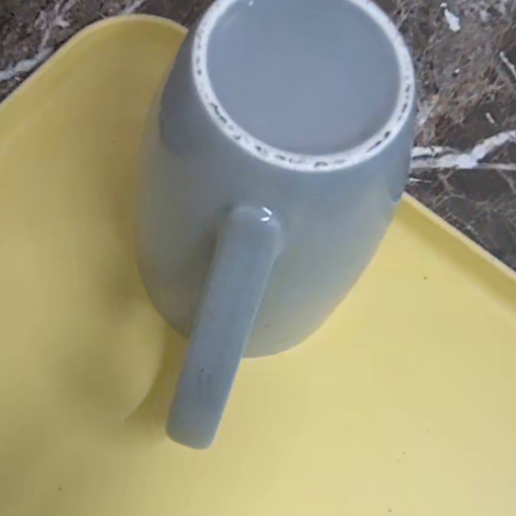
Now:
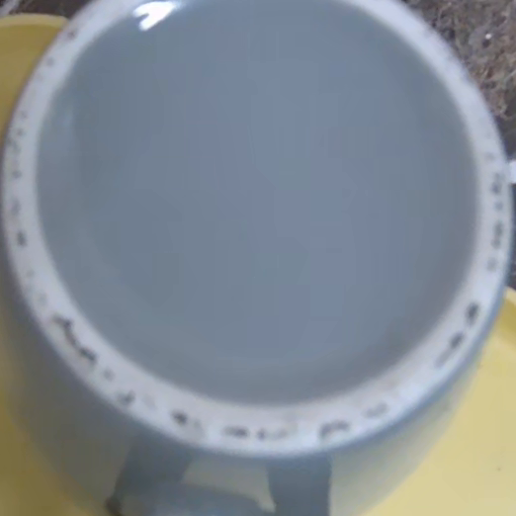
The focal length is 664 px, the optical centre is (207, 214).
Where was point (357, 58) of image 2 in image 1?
[354, 28]
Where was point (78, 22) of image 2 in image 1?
out of view
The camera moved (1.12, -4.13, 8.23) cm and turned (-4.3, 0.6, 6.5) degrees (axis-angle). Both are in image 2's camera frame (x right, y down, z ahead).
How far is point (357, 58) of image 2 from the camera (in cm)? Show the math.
In image 1: (354, 28)
Lens distortion: small, but non-square pixels can throw off triangulation
Estimated depth ≈ 7.5 cm
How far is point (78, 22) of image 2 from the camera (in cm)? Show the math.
In image 1: out of view, so can't triangulate
Estimated depth ≈ 7.3 cm
